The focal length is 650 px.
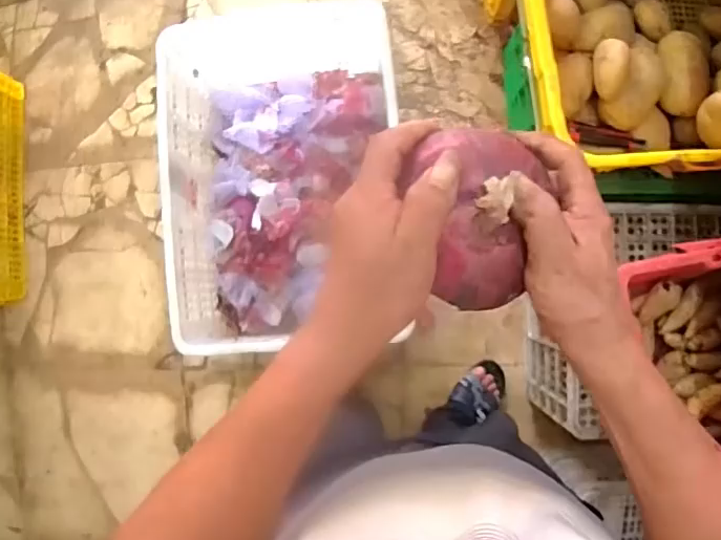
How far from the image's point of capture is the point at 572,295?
14.29 inches

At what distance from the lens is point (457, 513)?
0.335 metres

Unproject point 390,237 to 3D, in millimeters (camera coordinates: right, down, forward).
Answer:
(17, -18, 360)

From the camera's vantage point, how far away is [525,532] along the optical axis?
0.331m

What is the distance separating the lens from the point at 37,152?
1434mm

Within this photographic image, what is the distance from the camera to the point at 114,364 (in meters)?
1.389

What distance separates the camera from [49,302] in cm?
140.7

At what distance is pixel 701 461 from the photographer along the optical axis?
367 mm

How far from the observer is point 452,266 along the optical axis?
15.75 inches

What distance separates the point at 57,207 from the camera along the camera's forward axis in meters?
1.428
